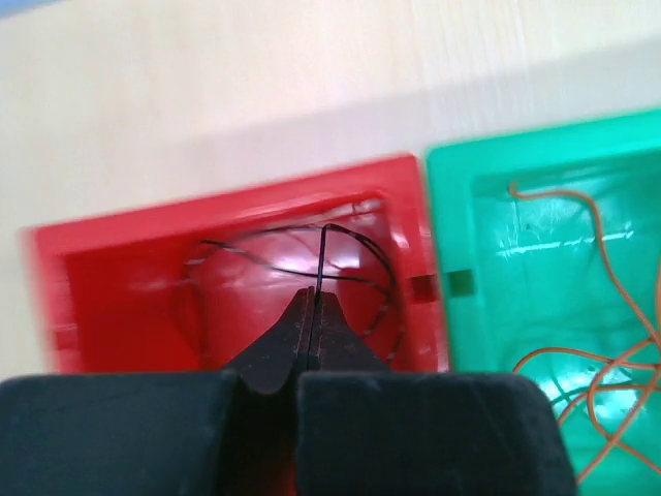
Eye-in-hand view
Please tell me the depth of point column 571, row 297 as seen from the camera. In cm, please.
Somewhere near 16.3 cm.
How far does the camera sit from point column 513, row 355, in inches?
Roughly 6.6 in from the viewpoint.
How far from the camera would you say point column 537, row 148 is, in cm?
Approximately 9.3 cm.
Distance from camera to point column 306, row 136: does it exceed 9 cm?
Yes
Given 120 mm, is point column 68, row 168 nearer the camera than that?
No
